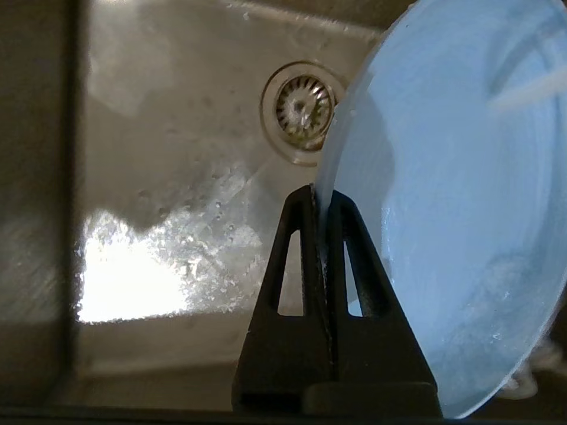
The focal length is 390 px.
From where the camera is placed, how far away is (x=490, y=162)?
0.620 ft

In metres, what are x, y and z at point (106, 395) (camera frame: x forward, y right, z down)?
(0.333, -0.156, 0.162)

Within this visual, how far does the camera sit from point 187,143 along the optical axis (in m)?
0.40

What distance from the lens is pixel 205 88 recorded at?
0.40 metres

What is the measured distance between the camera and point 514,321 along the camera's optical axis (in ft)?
0.68

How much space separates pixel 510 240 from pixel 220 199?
279 mm

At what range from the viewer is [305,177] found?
453 millimetres

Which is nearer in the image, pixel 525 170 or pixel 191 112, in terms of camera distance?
pixel 525 170

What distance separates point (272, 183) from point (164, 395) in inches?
9.40

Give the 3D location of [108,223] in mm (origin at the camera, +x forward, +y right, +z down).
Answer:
(366, -168, 11)

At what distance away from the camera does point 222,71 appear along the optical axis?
0.41 m

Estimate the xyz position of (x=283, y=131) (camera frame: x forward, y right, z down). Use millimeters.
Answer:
(442, 0, -92)

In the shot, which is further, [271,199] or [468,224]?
[271,199]

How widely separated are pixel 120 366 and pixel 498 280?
33.1 centimetres

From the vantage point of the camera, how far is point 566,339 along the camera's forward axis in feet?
1.38

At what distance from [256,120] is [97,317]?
25.8 centimetres

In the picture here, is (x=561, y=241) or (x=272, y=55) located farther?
(x=272, y=55)

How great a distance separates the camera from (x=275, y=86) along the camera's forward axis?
0.43m

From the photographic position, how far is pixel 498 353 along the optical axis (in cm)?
19.8

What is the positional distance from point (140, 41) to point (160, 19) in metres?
0.03

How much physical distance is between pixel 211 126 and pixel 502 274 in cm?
30.4
